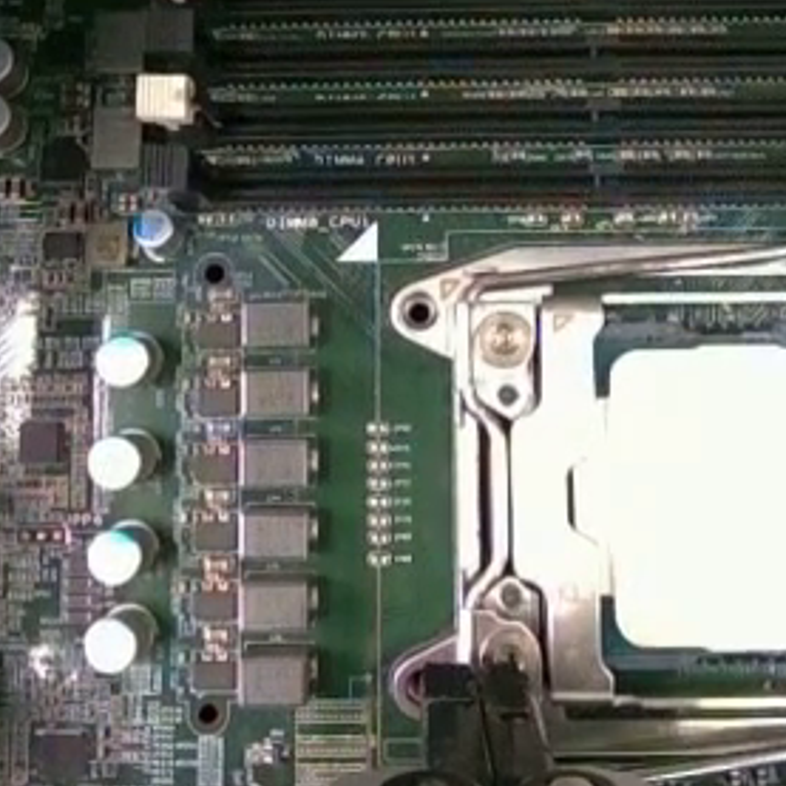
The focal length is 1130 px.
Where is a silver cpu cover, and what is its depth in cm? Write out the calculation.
Pixel: (733, 455)
Edge pixels: (718, 247), (743, 765)
Span in the image = √((743 - 718)² + (765 - 247)²) = 519 px
Physical span ≈ 7.6 cm
Distance = focal length × physical span / span in the image = 1130 × 7.6 / 519 = 16.5 cm
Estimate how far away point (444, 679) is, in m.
0.152
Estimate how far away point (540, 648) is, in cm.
16.1
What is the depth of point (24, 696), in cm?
16.7
